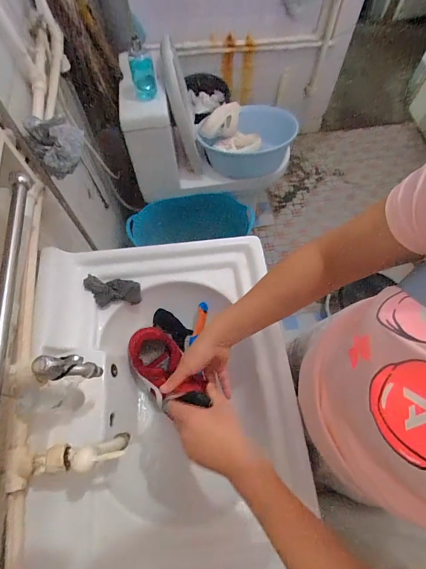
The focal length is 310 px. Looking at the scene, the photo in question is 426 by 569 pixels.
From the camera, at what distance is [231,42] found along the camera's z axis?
1.483 meters

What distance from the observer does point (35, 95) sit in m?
0.719

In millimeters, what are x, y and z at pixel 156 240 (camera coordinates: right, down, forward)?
(-269, -210, 1463)

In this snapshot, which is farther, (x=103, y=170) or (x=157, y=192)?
(x=157, y=192)

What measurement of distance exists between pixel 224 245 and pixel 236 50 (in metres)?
1.338

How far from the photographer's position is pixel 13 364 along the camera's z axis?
448 mm

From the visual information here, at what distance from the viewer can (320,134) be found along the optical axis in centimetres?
198.6

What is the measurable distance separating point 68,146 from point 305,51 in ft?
5.038

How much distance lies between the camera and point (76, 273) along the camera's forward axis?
66.4 centimetres

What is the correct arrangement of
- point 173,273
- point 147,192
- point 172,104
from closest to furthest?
point 173,273
point 172,104
point 147,192

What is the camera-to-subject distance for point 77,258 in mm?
666

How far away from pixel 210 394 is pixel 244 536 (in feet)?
0.856

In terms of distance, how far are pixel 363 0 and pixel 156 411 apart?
2.144 m

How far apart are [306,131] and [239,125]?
900 mm

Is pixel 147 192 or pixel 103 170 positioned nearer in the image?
pixel 103 170

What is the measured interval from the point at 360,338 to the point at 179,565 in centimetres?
46.3

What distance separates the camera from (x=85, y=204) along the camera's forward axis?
3.561 ft

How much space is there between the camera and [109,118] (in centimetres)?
101.9

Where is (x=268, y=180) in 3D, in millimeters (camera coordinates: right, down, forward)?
(247, -463, 1382)

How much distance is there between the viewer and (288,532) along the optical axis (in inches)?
12.52

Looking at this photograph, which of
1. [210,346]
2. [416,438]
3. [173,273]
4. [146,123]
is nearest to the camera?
[416,438]

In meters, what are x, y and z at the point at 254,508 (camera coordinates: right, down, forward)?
(0.046, 0.247, 0.341)

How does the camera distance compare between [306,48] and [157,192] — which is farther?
[306,48]
